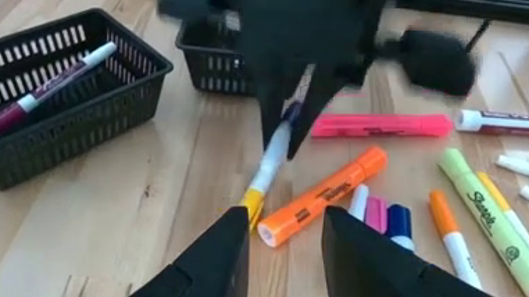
How far does the TCP still need to travel forward to reach the level of the orange marker at (324, 194), in cm? A rough figure will do.
18
Would moving the gripper 30 centimeters in its pointing direction leave it still before the white marker at (272, 158)?
no
Determine whether the gripper is lined up with the white marker at (272, 158) to a tolerance of 3 centimeters.
no
hmm, the orange marker at (324, 194)... left of my hand or right?
right
